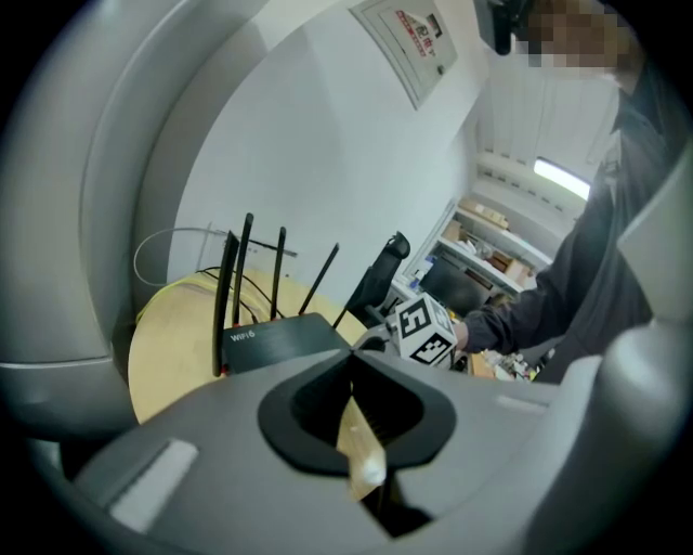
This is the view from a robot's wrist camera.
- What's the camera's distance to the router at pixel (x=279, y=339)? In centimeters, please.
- 26.4 centimeters from the camera.
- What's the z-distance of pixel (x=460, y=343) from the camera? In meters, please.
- Estimated at 0.240 meters.
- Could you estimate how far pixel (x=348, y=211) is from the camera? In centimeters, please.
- Depth: 61.7 centimeters.
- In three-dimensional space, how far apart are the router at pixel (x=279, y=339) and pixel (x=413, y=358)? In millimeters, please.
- Straight line: 217 millimeters.
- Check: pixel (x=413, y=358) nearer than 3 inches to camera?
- nope
